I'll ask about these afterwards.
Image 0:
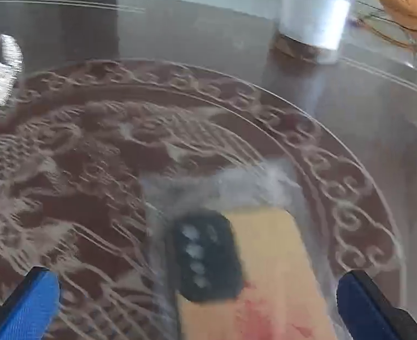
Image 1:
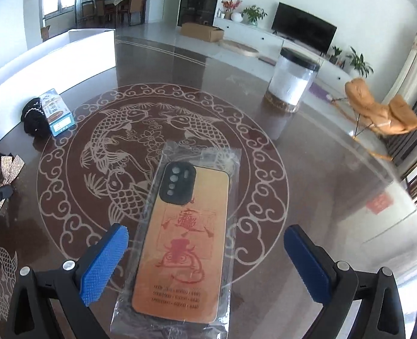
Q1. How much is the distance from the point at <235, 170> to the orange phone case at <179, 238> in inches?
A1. 5.0 inches.

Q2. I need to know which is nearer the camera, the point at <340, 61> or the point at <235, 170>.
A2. The point at <235, 170>.

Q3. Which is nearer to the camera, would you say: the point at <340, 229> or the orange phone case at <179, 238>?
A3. The orange phone case at <179, 238>.

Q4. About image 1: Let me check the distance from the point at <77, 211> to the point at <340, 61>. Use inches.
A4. 122.3 inches.

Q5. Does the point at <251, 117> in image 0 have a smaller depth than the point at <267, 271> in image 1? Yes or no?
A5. No.

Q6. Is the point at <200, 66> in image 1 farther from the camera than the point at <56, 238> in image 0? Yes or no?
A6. Yes.

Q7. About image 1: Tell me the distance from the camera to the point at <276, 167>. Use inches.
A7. 10.9 inches.

